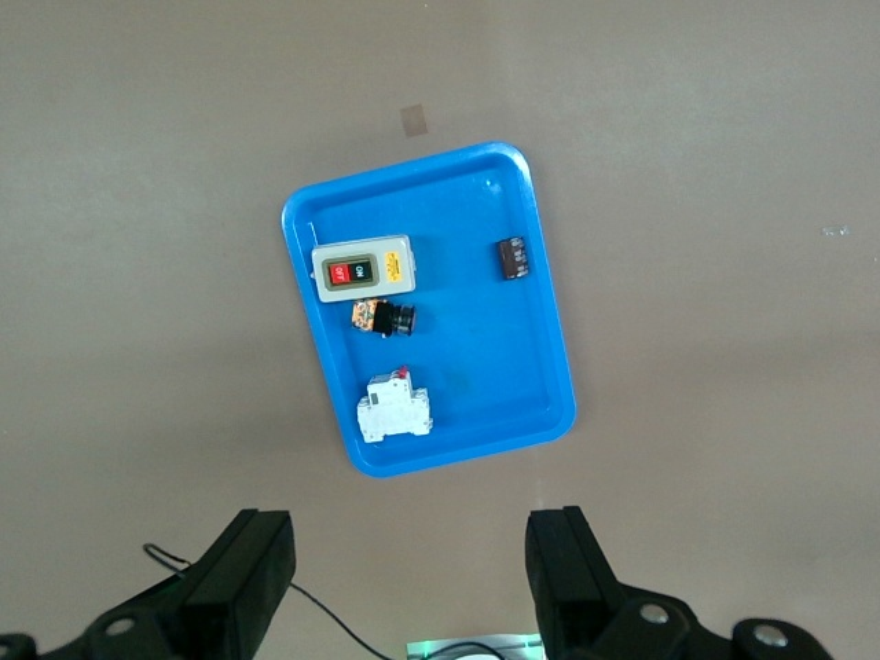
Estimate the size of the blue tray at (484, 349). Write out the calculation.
True size ≈ 33.0 cm
Opposite edges: (397, 165), (468, 458)
Apparent size = √((468 − 397)² + (458 − 165)²) = 301 px
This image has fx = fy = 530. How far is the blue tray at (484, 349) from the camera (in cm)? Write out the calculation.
Distance from the camera = focal length × true size ÷ apparent size = 530 × 33.0 ÷ 301 = 58.1 cm
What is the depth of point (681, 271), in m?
0.59
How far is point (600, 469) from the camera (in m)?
0.64
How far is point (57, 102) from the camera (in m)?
0.56
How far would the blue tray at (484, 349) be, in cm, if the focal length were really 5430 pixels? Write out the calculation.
Distance from the camera = focal length × true size ÷ apparent size = 5430 × 33.0 ÷ 301 = 595.3 cm
